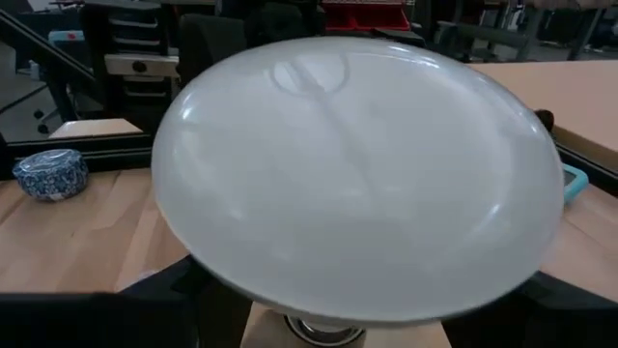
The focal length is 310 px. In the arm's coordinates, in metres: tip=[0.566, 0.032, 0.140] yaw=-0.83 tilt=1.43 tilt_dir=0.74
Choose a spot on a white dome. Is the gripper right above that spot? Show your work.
White dome: pixel (357, 170)
Where the gripper would land: (342, 227)
Offset right in the picture ≈ 0.000 m
Offset up in the picture ≈ -0.027 m (measured in the arm's xy plane; from this camera angle, the point appears above the landing spot)
Picture right, in the arm's axes = (cos(yaw), sin(yaw)) = (cos(-0.83), sin(-0.83)) = (0.675, -0.738)
Picture up, in the arm's axes = (-sin(yaw), cos(yaw)) = (0.738, 0.675)
Move = offset right × picture right + offset up × picture up = 0.000 × (0.675, -0.738) + (-0.027) × (0.738, 0.675) = (-0.020, -0.018) m
New position = tip + move = (0.566, 0.032) + (-0.020, -0.018) = (0.546, 0.014) m
Length of the move = √((-0.020)² + (-0.018)²) = 0.027 m
Lined up (within 0.02 m)? 0.027 ≥ 0.02, so no
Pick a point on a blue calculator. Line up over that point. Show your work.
Blue calculator: pixel (575, 178)
Where the gripper would land: (342, 227)
Offset right in the picture ≈ 0.281 m
Offset up in the picture ≈ 0.215 m
Picture right, in the arm's axes = (cos(yaw), sin(yaw)) = (cos(-0.83), sin(-0.83)) = (0.675, -0.738)
Picture up, in the arm's axes = (-sin(yaw), cos(yaw)) = (0.738, 0.675)
Move = offset right × picture right + offset up × picture up = 0.281 × (0.675, -0.738) + 0.215 × (0.738, 0.675) = (0.348, -0.062) m
New position = tip + move = (0.566, 0.032) + (0.348, -0.062) = (0.914, -0.030) m
Length of the move = √(0.348² + (-0.062)²) = 0.353 m
Lined up before moving (within 0.02 m)? 0.353 ≥ 0.02, so no
